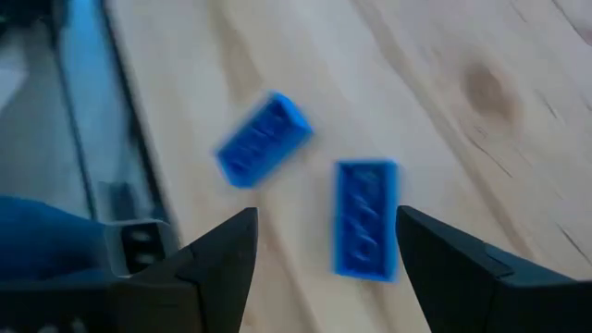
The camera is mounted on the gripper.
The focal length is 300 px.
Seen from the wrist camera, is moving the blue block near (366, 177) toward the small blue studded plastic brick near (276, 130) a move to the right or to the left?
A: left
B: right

A

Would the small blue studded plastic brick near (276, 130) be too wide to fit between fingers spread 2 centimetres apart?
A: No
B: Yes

B

